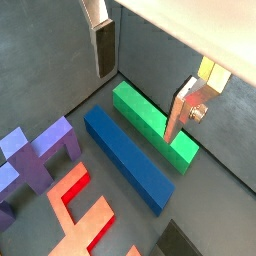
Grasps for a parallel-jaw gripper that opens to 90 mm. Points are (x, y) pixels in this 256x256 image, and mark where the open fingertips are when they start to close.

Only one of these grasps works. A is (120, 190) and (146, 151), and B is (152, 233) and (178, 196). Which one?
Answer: A

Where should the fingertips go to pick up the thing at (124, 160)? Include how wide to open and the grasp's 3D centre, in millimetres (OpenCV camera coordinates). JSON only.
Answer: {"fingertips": [[113, 181], [142, 147]], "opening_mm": 80, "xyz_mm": [7, 50, 303]}

